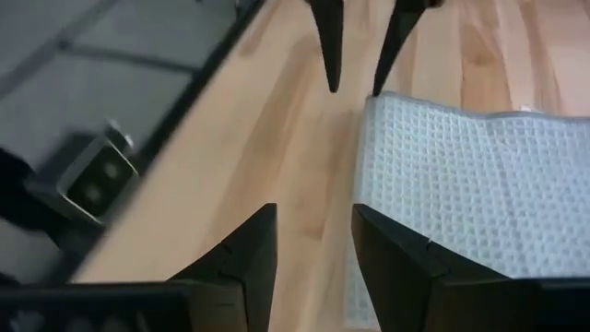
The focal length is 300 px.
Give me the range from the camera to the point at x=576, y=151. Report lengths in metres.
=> Maybe 0.232 metres.
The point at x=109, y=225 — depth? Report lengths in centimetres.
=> The camera is 20.3 centimetres from the point at x=109, y=225.
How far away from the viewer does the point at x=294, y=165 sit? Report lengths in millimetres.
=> 230 millimetres or so.
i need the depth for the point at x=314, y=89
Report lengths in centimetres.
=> Roughly 28.0 centimetres.
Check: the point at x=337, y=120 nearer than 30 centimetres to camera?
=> yes
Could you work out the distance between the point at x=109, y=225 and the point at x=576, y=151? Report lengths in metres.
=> roughly 0.352 metres
